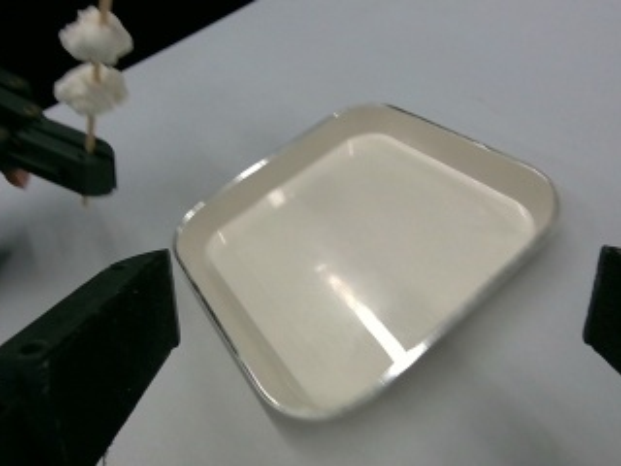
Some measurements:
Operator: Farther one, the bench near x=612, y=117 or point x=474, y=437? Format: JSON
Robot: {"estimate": "bench near x=612, y=117"}
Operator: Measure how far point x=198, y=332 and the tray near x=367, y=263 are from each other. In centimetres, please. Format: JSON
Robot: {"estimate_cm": 8.7}
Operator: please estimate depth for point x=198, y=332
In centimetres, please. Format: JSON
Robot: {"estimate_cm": 20.4}
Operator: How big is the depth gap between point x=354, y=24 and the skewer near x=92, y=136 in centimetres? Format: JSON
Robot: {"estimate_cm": 19.2}
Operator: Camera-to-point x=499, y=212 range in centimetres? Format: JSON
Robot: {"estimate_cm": 19.1}
